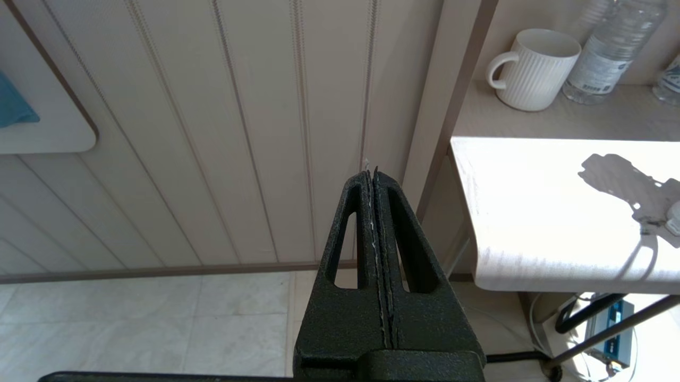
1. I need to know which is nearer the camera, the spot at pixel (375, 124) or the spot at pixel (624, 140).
the spot at pixel (624, 140)
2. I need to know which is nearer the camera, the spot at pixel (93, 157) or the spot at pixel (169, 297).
the spot at pixel (93, 157)
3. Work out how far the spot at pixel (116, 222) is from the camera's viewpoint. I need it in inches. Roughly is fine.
39in
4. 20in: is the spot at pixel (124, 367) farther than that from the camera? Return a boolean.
true
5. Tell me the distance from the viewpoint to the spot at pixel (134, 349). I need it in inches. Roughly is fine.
43in
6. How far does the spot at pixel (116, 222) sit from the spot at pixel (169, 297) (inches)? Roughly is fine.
13in
